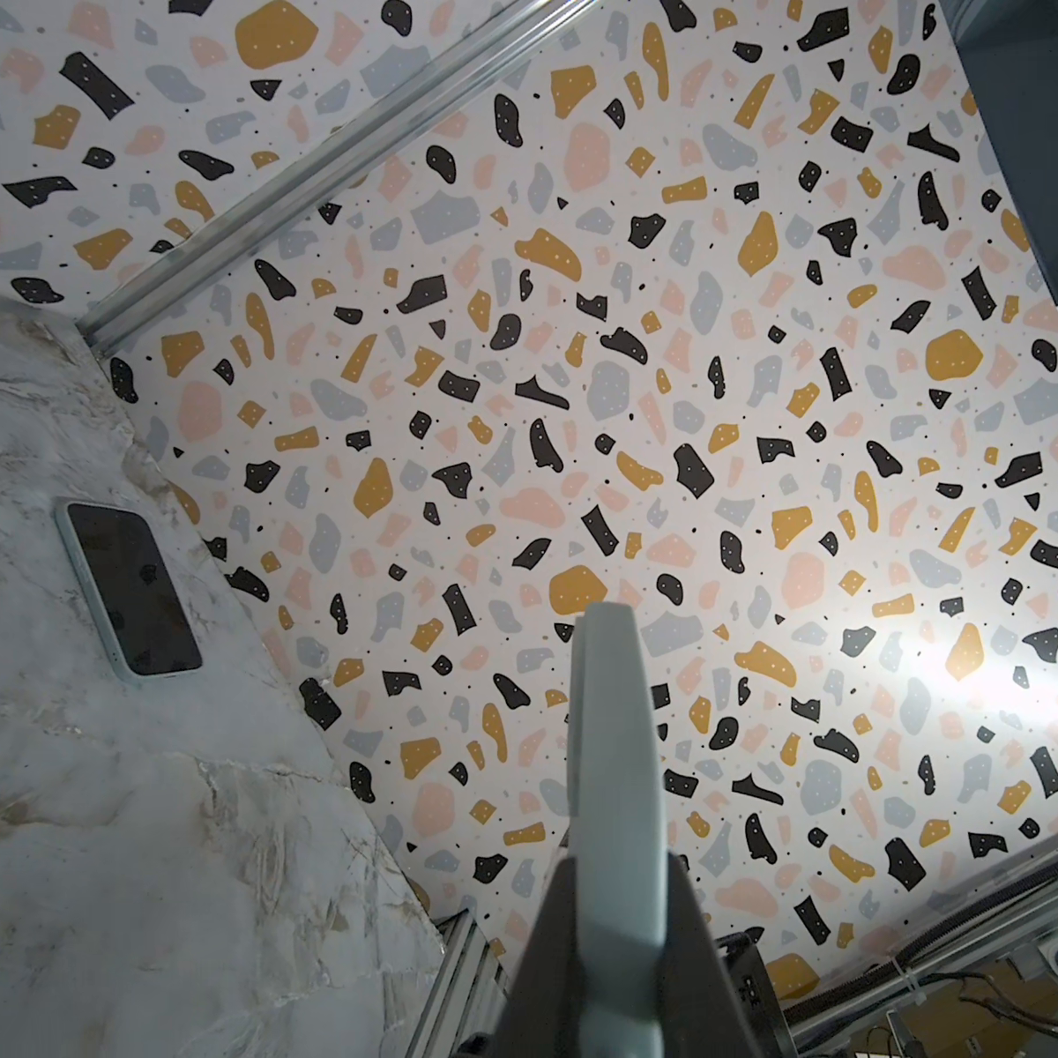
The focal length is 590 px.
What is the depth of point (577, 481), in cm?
68.4
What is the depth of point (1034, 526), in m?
0.696
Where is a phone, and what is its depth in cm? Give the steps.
Pixel: (115, 556)
Edges: (95, 504), (163, 676)
Span in pixels = sqrt((163 - 95)**2 + (676 - 504)**2) = 185 px
Real span ~ 14.8 cm
Distance = focal length * real span / span in pixels = 590 * 14.8 / 185 = 47.2 cm
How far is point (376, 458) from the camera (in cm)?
67.4
